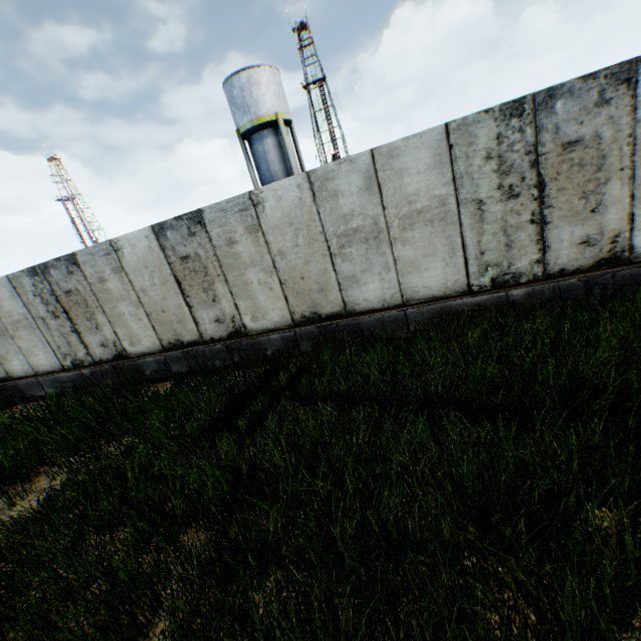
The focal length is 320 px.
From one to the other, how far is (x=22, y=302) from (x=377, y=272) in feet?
31.4

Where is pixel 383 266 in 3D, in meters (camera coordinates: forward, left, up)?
(6.25, -1.22, 1.04)

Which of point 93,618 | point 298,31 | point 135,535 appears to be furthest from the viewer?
point 298,31

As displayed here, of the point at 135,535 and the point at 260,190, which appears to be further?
the point at 260,190

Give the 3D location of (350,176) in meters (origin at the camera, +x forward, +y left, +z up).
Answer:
(5.77, -0.53, 2.59)

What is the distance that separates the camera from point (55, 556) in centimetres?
361

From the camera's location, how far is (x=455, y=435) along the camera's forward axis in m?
3.63

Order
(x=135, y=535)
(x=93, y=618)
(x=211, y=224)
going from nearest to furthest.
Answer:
(x=93, y=618) < (x=135, y=535) < (x=211, y=224)

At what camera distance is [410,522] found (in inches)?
112

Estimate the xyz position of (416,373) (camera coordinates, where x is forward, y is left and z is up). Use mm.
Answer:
(5113, -1526, -839)

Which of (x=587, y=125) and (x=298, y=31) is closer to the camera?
(x=587, y=125)

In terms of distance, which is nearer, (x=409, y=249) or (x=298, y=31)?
(x=409, y=249)

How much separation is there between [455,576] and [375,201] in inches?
210

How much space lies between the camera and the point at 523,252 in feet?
18.5

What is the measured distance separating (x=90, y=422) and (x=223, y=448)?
400cm

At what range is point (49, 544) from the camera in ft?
12.7

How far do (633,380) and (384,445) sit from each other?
2.83 m

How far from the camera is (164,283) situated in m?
7.51

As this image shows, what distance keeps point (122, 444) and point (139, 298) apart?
3609 millimetres

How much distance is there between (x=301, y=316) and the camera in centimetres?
705

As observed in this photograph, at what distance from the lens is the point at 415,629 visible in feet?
6.96

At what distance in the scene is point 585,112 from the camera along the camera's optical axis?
15.6ft

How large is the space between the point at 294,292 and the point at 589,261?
17.5 feet
